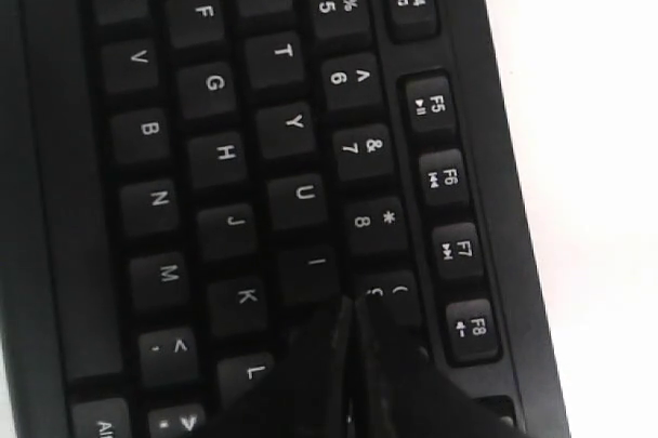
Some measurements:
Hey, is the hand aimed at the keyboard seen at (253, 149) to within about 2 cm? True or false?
False.
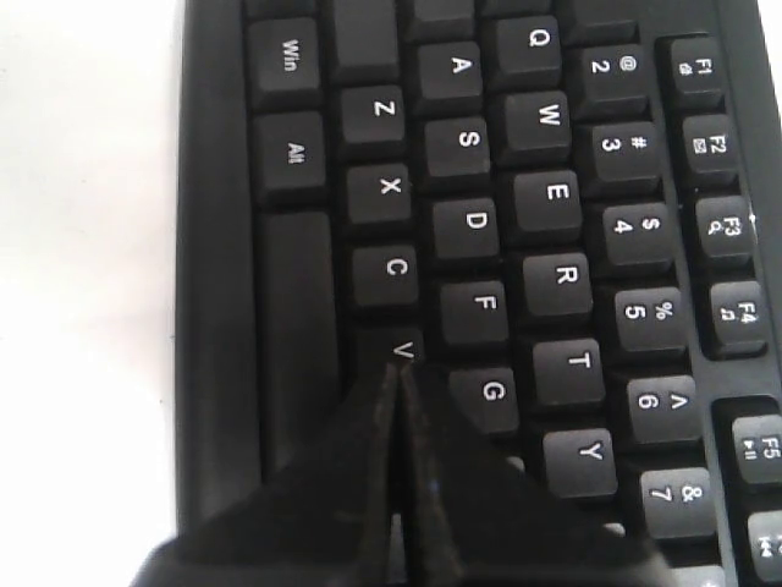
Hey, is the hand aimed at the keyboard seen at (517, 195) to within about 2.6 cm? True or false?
False.
